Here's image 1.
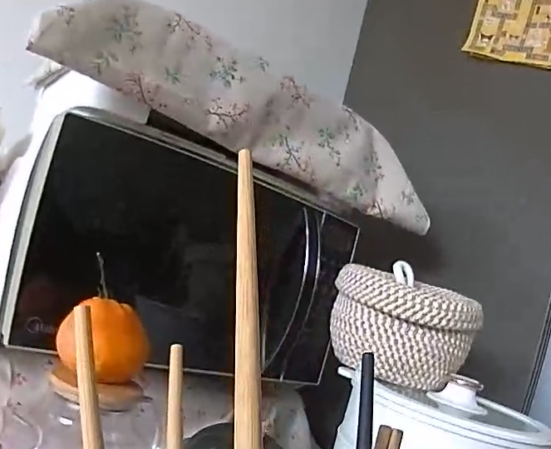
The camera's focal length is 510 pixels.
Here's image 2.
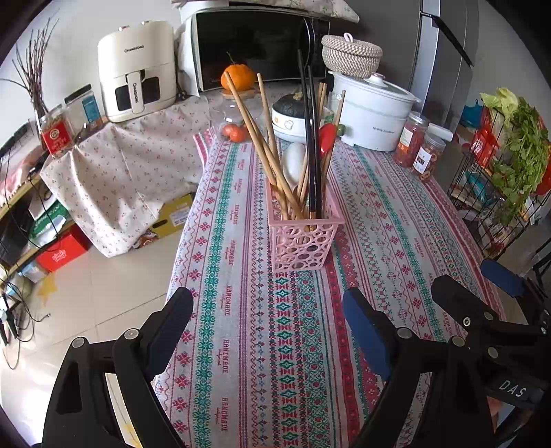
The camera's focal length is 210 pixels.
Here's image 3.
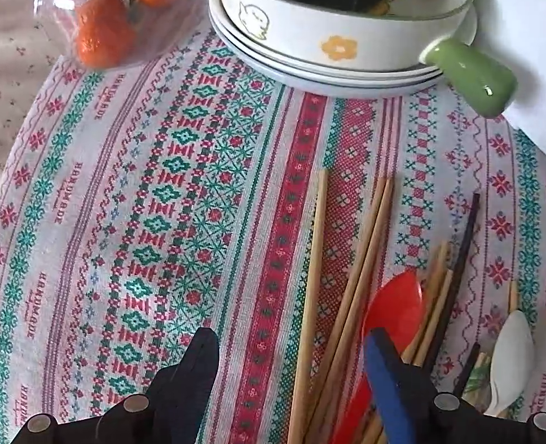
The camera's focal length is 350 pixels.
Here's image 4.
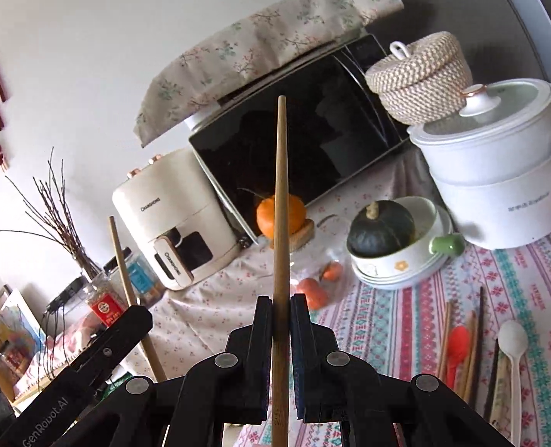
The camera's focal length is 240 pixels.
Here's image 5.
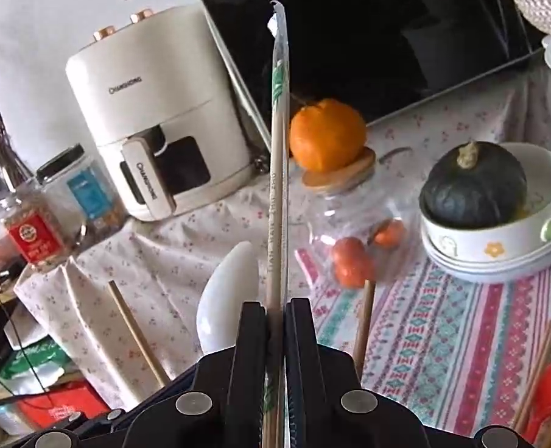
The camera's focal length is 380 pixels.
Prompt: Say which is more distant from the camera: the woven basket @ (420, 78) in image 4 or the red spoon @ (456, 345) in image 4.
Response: The woven basket.

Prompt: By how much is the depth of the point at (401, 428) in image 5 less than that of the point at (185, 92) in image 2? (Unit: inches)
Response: 17.4 inches.

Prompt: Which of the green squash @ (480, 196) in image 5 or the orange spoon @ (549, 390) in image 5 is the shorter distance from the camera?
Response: The orange spoon.

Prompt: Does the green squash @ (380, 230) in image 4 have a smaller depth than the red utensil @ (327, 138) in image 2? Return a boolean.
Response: False

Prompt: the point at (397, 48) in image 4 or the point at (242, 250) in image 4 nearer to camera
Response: The point at (397, 48) in image 4.

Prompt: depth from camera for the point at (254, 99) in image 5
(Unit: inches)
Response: 21.5 inches.

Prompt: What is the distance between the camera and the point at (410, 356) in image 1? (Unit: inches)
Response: 19.5 inches.

